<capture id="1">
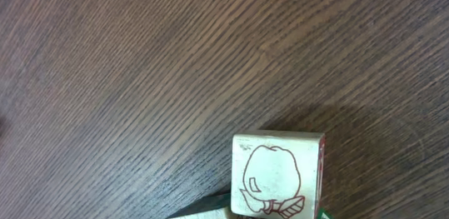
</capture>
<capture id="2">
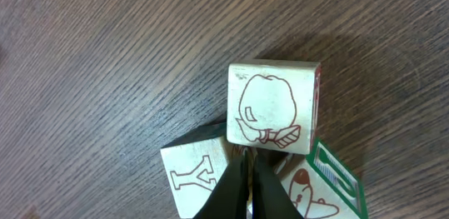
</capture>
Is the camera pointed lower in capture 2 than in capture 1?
yes
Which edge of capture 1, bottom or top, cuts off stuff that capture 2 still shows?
bottom
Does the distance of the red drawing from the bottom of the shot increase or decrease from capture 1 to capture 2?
increase
